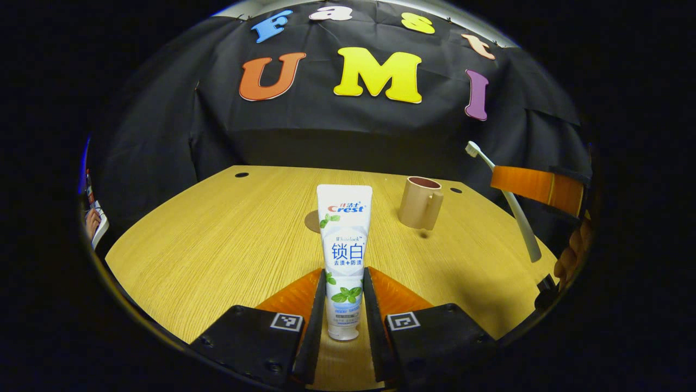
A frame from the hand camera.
Straight-line distance, the toothpaste located at column 344, row 255 to the cup located at column 420, row 202: 23.5 centimetres.
Comparing the spot at column 433, row 115 and the toothpaste located at column 344, row 255, the smaller distance from the camera belongs to the toothpaste located at column 344, row 255.
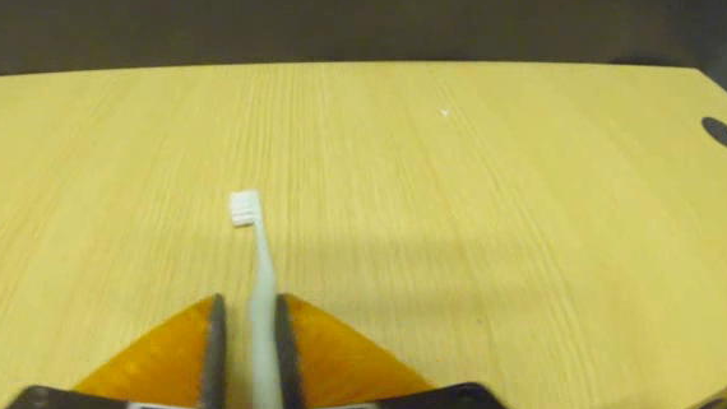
Straight-line distance, the spot at column 152, row 297 to the spot at column 351, row 209: 11.0 centimetres.
Comparing the spot at column 337, row 357 and the thin toothbrush located at column 263, row 311, the smaller distance from the camera belongs to the spot at column 337, row 357.
